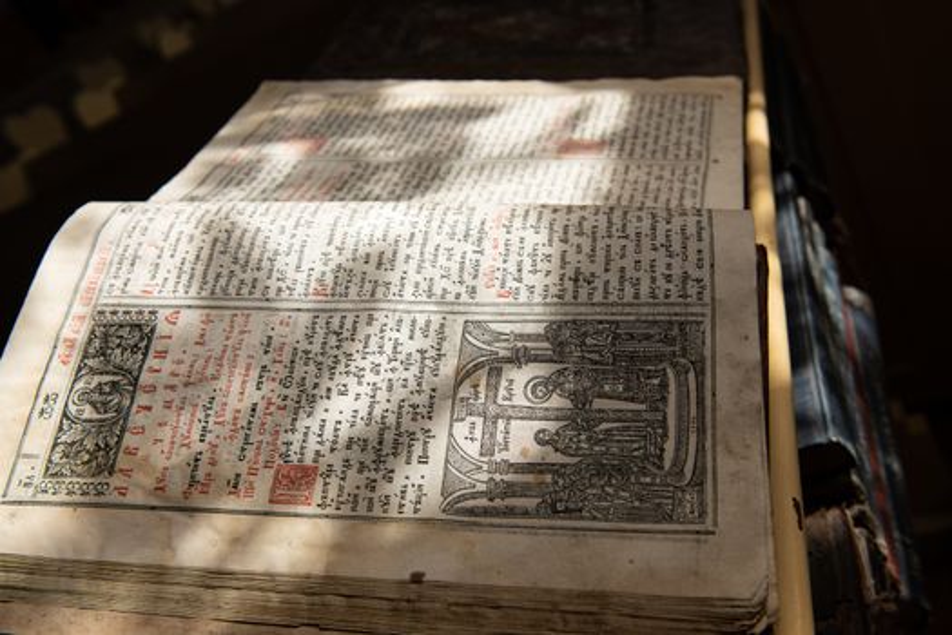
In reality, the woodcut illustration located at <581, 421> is 10 cm wide.
